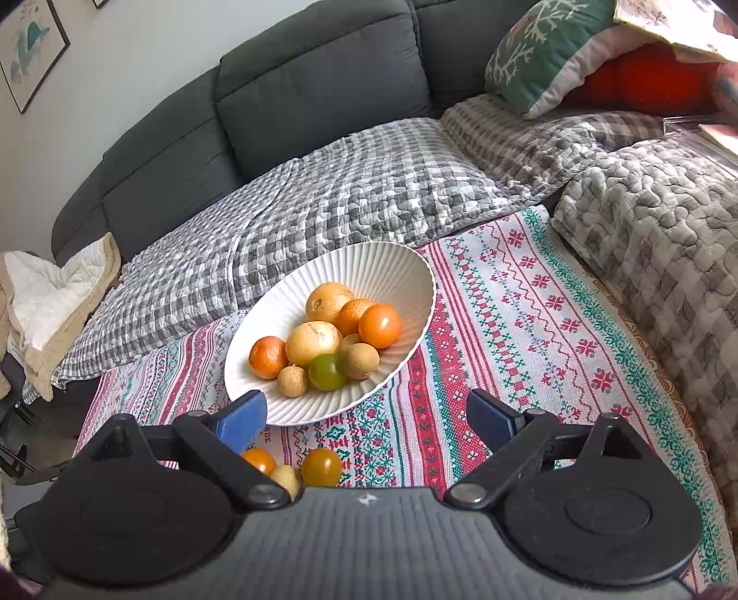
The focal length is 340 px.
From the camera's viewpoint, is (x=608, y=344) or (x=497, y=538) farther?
(x=608, y=344)

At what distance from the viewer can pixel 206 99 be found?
0.798m

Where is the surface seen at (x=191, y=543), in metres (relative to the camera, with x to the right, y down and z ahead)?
(-0.027, 0.035, 0.039)

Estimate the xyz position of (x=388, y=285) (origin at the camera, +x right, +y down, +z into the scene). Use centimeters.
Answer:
(2.1, -2.6, 32.0)

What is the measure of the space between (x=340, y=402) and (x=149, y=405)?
1.085 ft

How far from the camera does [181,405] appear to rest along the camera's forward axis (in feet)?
1.178

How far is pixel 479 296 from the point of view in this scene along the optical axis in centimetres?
28.5

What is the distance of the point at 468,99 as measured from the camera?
2.116 feet

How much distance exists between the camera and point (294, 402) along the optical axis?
26.3cm

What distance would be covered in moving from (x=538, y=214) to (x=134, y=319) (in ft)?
2.046

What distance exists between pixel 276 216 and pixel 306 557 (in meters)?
0.504

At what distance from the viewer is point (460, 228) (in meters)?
0.337

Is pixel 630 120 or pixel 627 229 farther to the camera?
pixel 630 120

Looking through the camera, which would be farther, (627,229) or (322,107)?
(322,107)

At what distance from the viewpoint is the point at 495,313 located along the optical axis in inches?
10.45

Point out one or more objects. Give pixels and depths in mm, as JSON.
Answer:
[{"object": "white ribbed ceramic bowl", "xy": [401, 268], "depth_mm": 314}]

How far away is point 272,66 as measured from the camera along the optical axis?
69.9 centimetres

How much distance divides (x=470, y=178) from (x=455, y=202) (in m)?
0.055
